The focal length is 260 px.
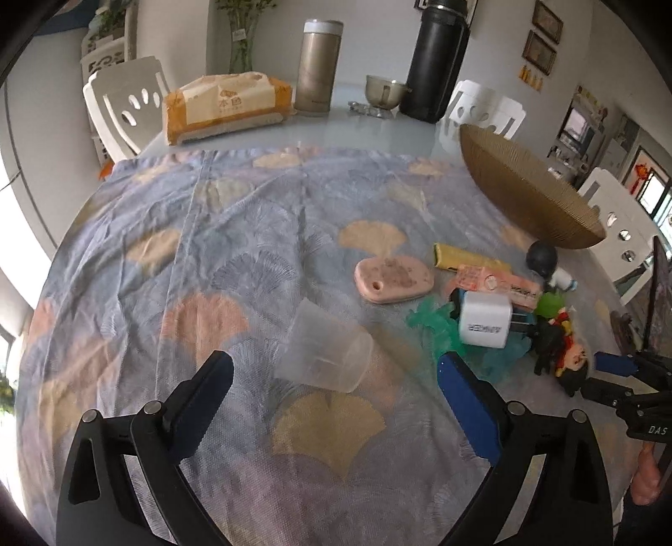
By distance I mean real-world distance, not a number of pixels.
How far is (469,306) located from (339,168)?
209 mm

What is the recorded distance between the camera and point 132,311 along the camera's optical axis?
130mm

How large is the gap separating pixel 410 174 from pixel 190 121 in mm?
305

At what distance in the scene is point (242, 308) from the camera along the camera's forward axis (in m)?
0.146

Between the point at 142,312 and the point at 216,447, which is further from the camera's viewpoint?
the point at 142,312

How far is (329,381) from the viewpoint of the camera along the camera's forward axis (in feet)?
0.419

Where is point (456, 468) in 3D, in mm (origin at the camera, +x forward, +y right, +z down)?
(101, 67, 102)

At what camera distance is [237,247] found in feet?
0.575

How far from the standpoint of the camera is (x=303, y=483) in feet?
0.298

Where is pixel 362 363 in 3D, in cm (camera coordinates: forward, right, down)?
(13.7, 1.6, 4.5)

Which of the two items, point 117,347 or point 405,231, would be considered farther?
point 405,231

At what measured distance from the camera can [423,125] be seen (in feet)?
1.670

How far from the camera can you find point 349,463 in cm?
10.1

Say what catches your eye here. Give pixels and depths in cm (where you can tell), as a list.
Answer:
- clear plastic cup [325,350]
- patterned tablecloth [235,234]: 18.2 cm

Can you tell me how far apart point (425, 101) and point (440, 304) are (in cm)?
57.3

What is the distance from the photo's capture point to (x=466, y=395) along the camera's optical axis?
0.078 metres

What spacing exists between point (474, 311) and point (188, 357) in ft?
0.526

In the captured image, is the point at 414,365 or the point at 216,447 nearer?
the point at 216,447
